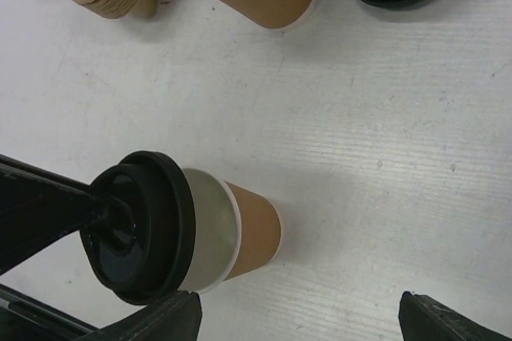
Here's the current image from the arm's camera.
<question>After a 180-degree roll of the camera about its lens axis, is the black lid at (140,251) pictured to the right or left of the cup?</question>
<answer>right</answer>
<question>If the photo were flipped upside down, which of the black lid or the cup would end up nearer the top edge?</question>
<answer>the black lid</answer>
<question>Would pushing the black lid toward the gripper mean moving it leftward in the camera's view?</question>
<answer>no</answer>
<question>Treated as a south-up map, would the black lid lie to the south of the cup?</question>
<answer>no</answer>
